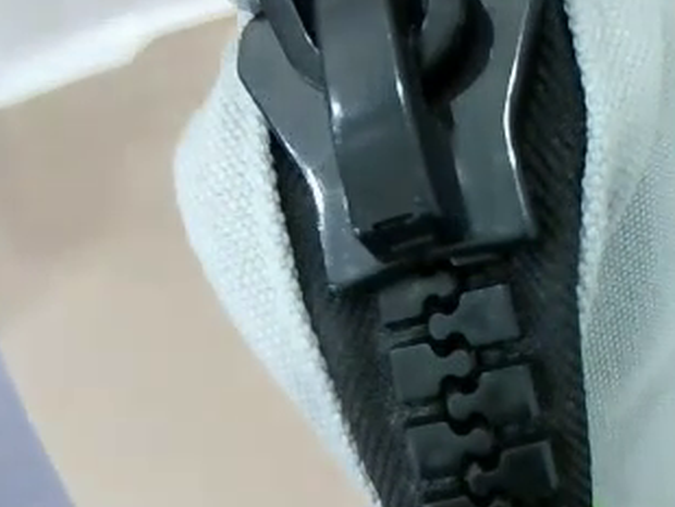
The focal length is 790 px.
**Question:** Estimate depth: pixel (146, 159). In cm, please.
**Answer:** 40.0 cm.

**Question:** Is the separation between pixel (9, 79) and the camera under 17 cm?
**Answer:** No.

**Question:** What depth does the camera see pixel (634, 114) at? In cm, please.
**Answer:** 8.8 cm.

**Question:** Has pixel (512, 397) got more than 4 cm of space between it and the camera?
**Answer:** Yes.

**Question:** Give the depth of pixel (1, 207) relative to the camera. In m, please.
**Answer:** 0.433 m.

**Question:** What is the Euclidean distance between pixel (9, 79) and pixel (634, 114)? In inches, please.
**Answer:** 11.7 in.

